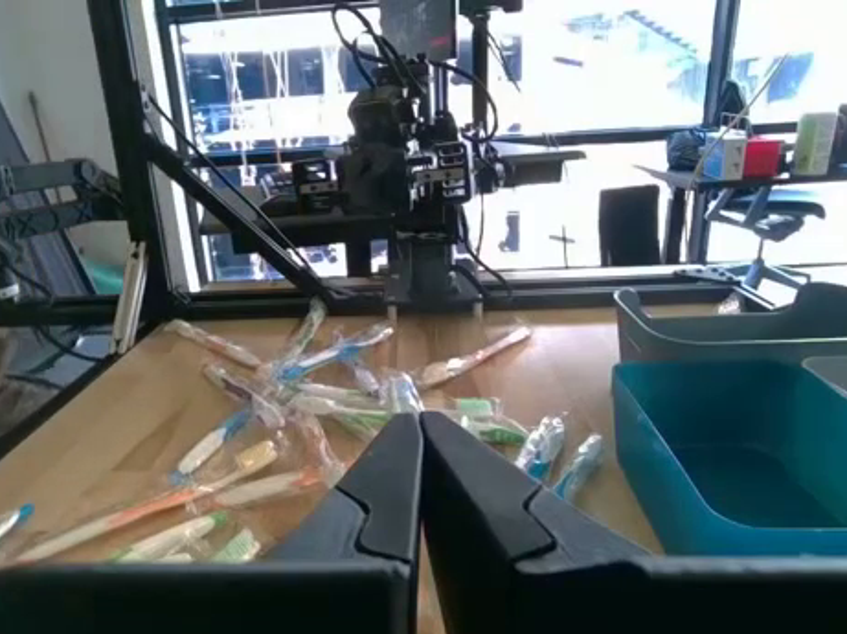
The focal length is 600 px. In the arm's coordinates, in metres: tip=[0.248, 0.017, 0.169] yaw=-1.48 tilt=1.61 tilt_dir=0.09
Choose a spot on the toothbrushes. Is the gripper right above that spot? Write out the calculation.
Toothbrushes: pixel (305, 414)
Going straight down, the gripper lands: below the image
Gap right in the image ≈ -0.074 m
Gap up in the image ≈ 0.346 m
Image right, in the arm's axes = (cos(yaw), sin(yaw)) = (cos(-1.48), sin(-1.48)) = (0.091, -0.996)
Image up, in the arm's axes = (-sin(yaw), cos(yaw)) = (0.996, 0.091)
Move = gap right · image right + gap up · image up = -0.074 · (0.091, -0.996) + 0.346 · (0.996, 0.091) = (0.338, 0.105) m
New position = tip + move = (0.248, 0.017) + (0.338, 0.105) = (0.586, 0.122) m
Distance to move = √(0.338² + 0.105²) = 0.354 m
Lined up (within 0.02 m)? 0.354 ≥ 0.02, so no
